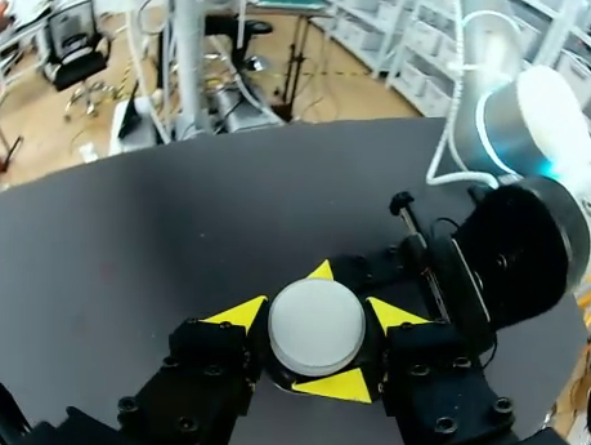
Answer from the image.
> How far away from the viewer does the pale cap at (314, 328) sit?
approx. 9.4 cm
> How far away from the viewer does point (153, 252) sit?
approx. 30.6 cm
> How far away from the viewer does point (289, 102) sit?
approx. 166.4 cm
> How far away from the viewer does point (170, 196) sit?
approx. 35.4 cm
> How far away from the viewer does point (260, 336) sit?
approx. 9.5 cm
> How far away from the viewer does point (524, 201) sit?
approx. 8.5 cm
